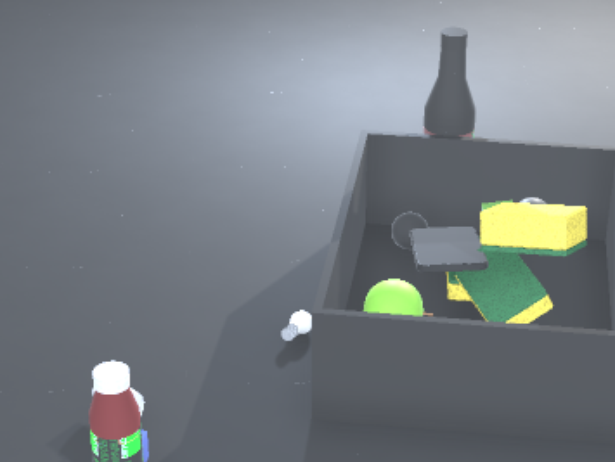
1. How far apart are the bottle at x=116, y=440 and the phone at x=447, y=250 in real space, point to point in cm? Answer in JSON.
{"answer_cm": 47}
2. How far does the camera sit from the sponge at x=504, y=289 in cm? Answer in JSON.
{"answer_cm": 146}
3. What's the z-distance of the bottle at x=116, y=440 from the camera in cm? Answer in JSON.
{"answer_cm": 120}
4. What is the distance between pixel x=465, y=142 and the sponge at x=504, y=289, measured point to point in cm? Answer in JSON.
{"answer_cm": 23}
5. From the camera's point of view, is pixel x=454, y=360 or pixel x=459, y=96 farther away? Answer in JSON.
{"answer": "pixel x=459, y=96"}
6. I want to know how far pixel x=352, y=64 is from the camera. (in cm) Answer in JSON.
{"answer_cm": 214}
7. Which one is less deep in the scene, pixel x=548, y=412 or pixel x=465, y=142? Answer in JSON.
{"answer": "pixel x=548, y=412"}
8. For pixel x=385, y=111 and the phone at x=447, y=250, whose distance to the camera is larger? Answer in JSON.
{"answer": "pixel x=385, y=111"}
